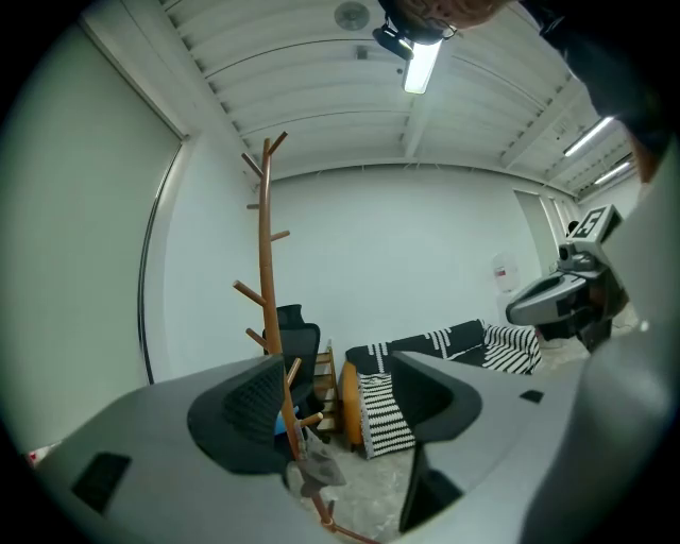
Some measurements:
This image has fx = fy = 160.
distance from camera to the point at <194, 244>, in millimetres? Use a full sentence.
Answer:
From the lens, the point at <194, 244> is about 889 mm away.
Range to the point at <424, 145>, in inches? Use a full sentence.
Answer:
In camera coordinates, the point at <424, 145> has a depth of 66.5 in.
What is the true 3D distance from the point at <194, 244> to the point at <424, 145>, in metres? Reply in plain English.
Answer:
Straight-line distance, the point at <194, 244> to the point at <424, 145>: 2.796 m.
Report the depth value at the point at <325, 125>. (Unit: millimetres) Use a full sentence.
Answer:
Along the camera's viewing axis, the point at <325, 125> is 1403 mm out.
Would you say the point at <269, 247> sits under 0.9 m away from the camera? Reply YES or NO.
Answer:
YES
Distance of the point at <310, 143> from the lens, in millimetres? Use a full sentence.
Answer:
Along the camera's viewing axis, the point at <310, 143> is 1617 mm out.
